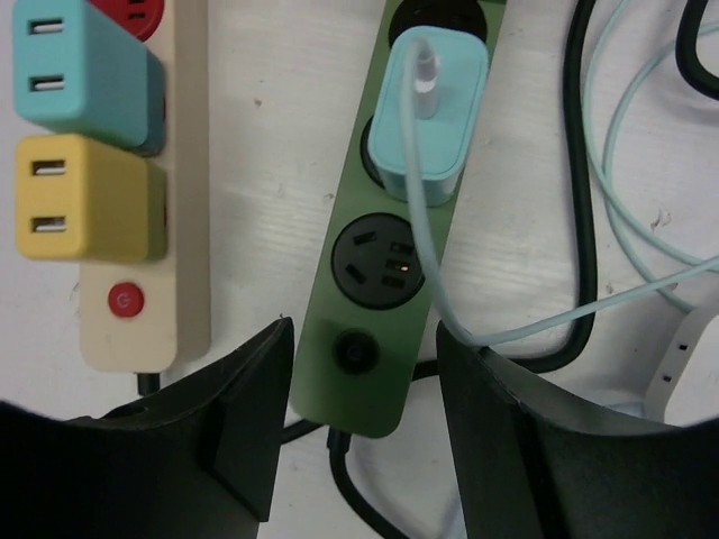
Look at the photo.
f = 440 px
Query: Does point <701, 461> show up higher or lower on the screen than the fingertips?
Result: Lower.
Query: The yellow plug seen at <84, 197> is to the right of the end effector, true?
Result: No.
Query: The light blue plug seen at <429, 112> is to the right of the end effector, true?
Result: Yes.
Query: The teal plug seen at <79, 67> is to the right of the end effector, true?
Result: No.
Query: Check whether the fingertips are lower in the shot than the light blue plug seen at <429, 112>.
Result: Yes.
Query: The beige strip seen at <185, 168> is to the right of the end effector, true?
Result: No.
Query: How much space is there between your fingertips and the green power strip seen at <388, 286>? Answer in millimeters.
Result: 23
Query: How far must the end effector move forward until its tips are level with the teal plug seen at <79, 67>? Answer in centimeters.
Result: 5.5
